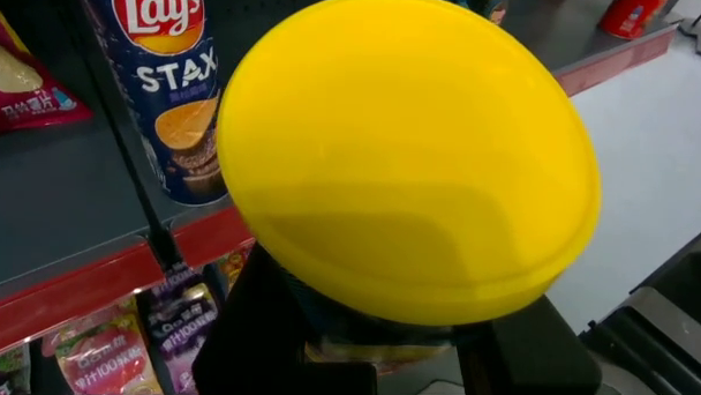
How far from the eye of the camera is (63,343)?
575mm

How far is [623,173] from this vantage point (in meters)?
1.914

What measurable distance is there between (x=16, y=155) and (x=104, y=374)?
387 mm

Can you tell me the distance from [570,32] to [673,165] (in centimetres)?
194.8

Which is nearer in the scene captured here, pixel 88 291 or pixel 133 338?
pixel 88 291

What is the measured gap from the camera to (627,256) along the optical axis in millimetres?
1573

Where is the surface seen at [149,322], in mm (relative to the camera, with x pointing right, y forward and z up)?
(-343, 631, -212)

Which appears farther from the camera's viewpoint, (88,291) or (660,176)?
(660,176)

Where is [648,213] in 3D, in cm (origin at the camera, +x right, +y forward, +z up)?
(136.1, 175.8, -7.1)

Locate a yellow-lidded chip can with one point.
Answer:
(402, 161)

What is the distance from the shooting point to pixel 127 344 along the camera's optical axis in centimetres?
58.1

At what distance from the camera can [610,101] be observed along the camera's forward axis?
2.315 m

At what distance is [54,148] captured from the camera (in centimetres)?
33.6

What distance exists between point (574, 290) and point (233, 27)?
1.485 metres

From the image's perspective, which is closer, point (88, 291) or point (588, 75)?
point (88, 291)

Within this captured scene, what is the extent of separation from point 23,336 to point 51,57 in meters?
0.303

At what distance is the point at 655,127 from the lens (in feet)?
7.229

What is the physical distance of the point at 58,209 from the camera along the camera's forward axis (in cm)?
29.3
